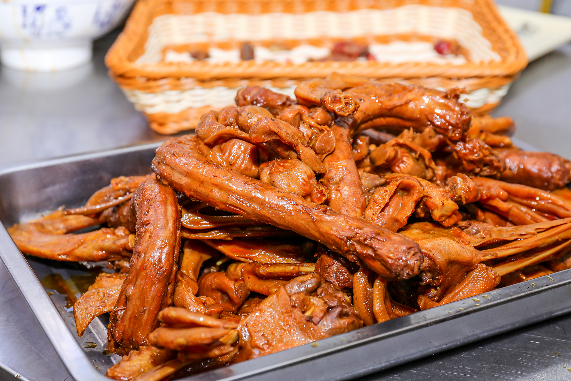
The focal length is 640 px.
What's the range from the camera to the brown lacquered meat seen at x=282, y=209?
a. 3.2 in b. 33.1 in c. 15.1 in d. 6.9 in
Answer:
c
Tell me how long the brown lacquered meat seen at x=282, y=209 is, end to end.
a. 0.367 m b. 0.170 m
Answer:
b
